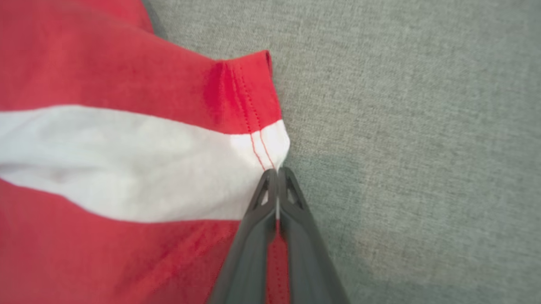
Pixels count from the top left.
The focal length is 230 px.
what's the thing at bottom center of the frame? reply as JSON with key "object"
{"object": "gripper fingers"}
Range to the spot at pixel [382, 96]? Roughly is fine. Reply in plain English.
Seen from the camera, the spot at pixel [382, 96] lies at a depth of 105 mm.
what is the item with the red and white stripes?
It's a piece of cloth with a stitched edge, maybe a garment.
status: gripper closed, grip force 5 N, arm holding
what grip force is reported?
5 N
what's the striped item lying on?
a grey woven surface
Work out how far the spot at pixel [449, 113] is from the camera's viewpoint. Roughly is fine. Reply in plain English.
Along the camera's viewing axis, the spot at pixel [449, 113] is 101 mm out.
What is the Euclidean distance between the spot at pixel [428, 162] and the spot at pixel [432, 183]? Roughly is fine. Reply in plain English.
A straight line from the spot at pixel [428, 162] to the spot at pixel [432, 183] would be 9 mm long.
